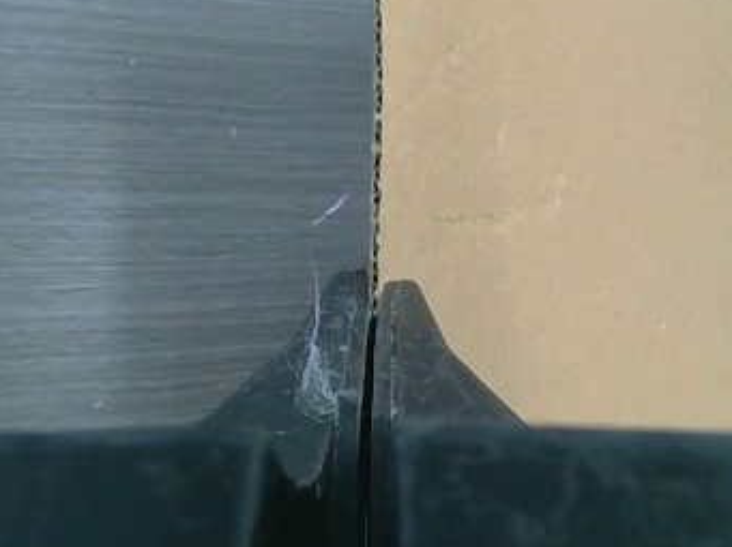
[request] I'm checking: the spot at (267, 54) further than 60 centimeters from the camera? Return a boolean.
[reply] false
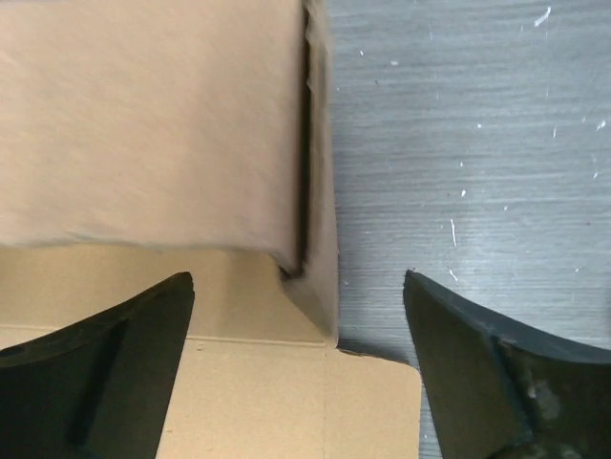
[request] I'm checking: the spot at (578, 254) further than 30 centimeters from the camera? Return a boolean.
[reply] false
